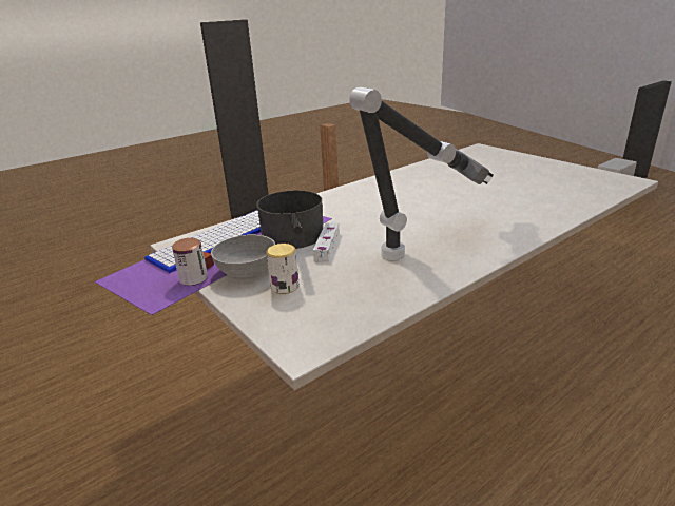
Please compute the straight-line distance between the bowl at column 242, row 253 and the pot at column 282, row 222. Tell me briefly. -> It's about 0.14 meters.
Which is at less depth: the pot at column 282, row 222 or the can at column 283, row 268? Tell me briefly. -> Pretty sure it's the can.
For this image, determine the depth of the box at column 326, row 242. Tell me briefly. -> I'd estimate 1.39 meters.
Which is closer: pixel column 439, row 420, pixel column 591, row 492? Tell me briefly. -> Closer: pixel column 591, row 492
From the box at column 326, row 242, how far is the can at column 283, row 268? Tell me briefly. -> Just about 0.24 meters.
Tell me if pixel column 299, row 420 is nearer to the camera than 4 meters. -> yes
